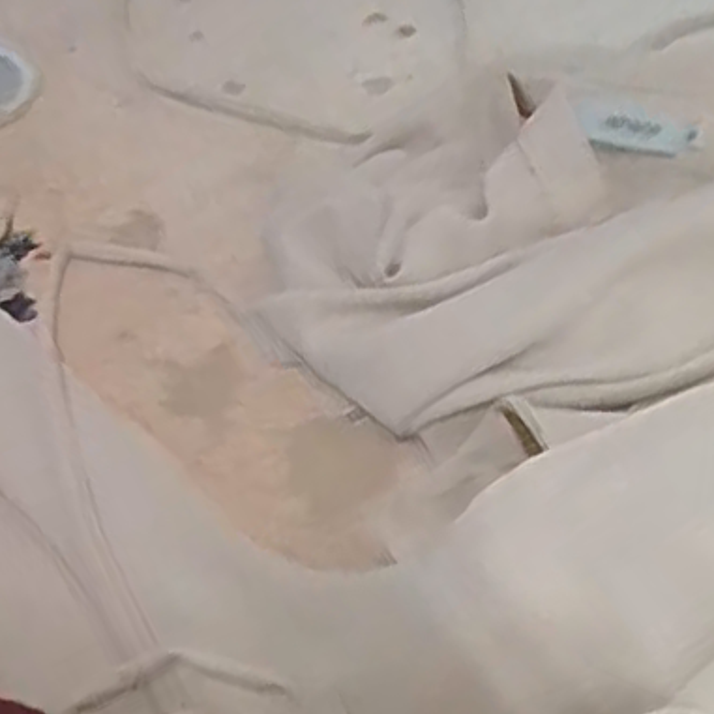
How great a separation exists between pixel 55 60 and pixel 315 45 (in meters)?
0.13

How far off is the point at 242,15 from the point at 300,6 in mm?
32

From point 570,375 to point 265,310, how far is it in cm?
12.5

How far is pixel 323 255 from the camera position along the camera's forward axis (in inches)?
16.74

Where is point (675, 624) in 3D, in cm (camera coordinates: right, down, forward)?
(8.7, 7.3, 29.9)

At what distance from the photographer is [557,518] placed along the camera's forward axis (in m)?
0.32

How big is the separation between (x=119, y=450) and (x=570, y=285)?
7.07 inches

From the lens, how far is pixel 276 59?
543mm

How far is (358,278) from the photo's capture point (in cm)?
41.4

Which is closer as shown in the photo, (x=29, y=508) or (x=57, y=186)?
(x=29, y=508)

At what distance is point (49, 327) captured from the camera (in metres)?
0.44

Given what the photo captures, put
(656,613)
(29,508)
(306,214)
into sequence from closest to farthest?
1. (656,613)
2. (29,508)
3. (306,214)

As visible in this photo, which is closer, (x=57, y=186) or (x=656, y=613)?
(x=656, y=613)

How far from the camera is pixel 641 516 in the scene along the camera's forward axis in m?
0.31

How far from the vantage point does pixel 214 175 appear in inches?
19.52

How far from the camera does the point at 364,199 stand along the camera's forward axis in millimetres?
442

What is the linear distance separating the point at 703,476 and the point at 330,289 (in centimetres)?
15.8

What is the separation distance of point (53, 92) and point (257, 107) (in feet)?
0.33

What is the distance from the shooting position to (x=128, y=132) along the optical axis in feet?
1.68

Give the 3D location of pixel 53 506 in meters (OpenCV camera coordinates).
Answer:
(-0.110, 0.054, 0.388)

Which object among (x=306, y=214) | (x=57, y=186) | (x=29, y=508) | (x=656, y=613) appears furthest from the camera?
(x=57, y=186)

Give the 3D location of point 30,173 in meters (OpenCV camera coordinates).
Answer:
(-0.152, -0.085, 0.493)

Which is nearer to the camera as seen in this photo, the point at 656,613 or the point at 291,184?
the point at 656,613
